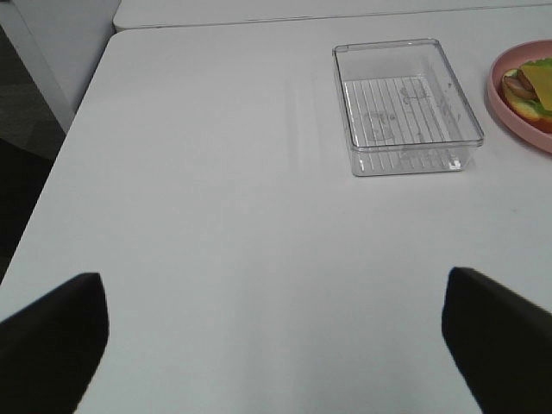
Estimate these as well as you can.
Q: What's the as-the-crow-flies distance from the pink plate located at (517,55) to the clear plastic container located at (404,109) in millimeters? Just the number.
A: 170
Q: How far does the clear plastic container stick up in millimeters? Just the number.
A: 48
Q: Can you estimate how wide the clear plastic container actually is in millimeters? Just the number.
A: 134
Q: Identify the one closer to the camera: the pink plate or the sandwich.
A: sandwich
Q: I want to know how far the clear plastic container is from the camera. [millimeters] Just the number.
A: 537
